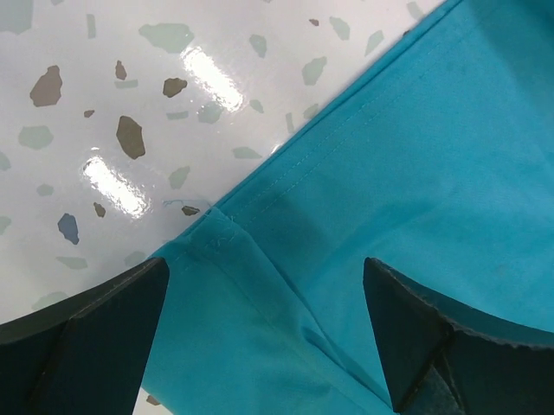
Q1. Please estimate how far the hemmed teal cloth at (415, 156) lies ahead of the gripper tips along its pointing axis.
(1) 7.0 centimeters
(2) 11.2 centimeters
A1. (1) 7.0 centimeters

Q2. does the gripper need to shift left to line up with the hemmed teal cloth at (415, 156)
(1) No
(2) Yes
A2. (1) No

